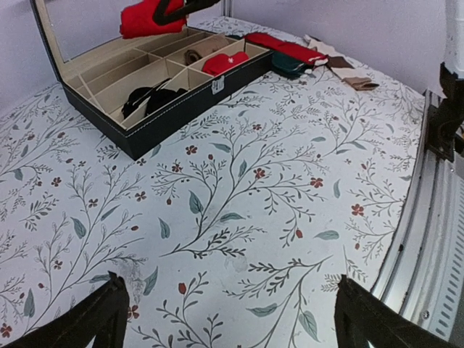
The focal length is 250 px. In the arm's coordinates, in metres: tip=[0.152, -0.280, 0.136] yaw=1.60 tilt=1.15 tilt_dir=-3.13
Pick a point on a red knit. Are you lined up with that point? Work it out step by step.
Red knit: at (138, 25)
Spot straight below the gripper: (222, 323)
Error right in the image ≈ -0.122 m
Error up in the image ≈ 0.296 m
Image right, in the arm's axes = (cos(yaw), sin(yaw)) = (cos(1.60), sin(1.60)) = (-0.029, 1.000)
Image up, in the arm's axes = (-sin(yaw), cos(yaw)) = (-1.000, -0.029)
Move = error right × image right + error up × image up = -0.122 × (-0.029, 1.000) + 0.296 × (-1.000, -0.029) = (-0.292, -0.131) m
Target = tip + move = (0.152, -0.280) + (-0.292, -0.131) = (-0.140, -0.411) m
Length of the move = √((-0.292)² + (-0.131)²) = 0.320 m
Lined up (within 0.02 m)? 0.320 ≥ 0.02, so no
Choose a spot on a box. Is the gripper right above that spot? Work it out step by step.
Box: at (121, 72)
Spot straight below the gripper: (222, 323)
Error right in the image ≈ -0.199 m
Error up in the image ≈ 0.378 m
Image right, in the arm's axes = (cos(yaw), sin(yaw)) = (cos(1.60), sin(1.60)) = (-0.029, 1.000)
Image up, in the arm's axes = (-sin(yaw), cos(yaw)) = (-1.000, -0.029)
Move = error right × image right + error up × image up = -0.199 × (-0.029, 1.000) + 0.378 × (-1.000, -0.029) = (-0.372, -0.210) m
Target = tip + move = (0.152, -0.280) + (-0.372, -0.210) = (-0.220, -0.490) m
Length of the move = √((-0.372)² + (-0.210)²) = 0.427 m
Lined up (within 0.02 m)? 0.427 ≥ 0.02, so no
